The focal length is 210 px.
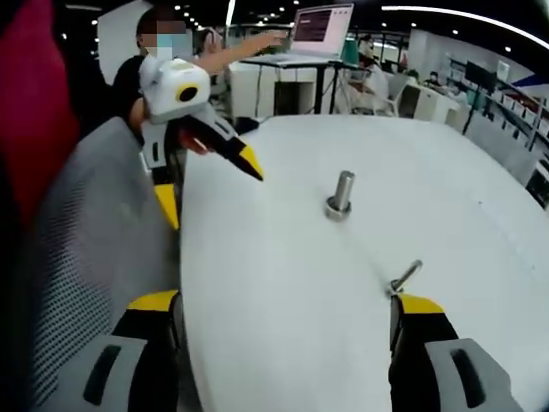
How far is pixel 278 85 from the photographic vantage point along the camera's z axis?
1.808 meters

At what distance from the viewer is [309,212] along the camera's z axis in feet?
0.948

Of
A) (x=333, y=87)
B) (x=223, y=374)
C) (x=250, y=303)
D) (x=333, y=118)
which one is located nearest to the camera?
(x=223, y=374)

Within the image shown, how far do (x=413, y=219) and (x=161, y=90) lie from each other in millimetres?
371

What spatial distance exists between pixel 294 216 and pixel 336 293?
11.8 centimetres

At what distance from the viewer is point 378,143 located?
47.0 cm

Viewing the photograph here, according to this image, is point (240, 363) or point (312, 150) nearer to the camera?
point (240, 363)

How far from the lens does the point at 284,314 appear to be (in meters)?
0.185

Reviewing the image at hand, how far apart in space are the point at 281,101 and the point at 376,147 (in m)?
1.847

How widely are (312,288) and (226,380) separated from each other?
0.126 meters

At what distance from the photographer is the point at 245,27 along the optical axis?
3.200 metres

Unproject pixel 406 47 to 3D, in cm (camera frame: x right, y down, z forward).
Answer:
(267.4, -323.1, 278.0)

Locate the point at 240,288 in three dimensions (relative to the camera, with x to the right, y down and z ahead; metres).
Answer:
(-0.035, 0.085, 0.205)

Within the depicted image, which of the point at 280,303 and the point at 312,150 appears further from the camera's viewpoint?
the point at 312,150

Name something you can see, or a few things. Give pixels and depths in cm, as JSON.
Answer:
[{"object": "small bolt", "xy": [405, 278], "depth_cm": 17.0}]

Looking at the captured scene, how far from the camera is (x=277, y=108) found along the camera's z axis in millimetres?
2014

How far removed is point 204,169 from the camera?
1.204 ft

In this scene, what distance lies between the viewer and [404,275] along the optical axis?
17.2cm
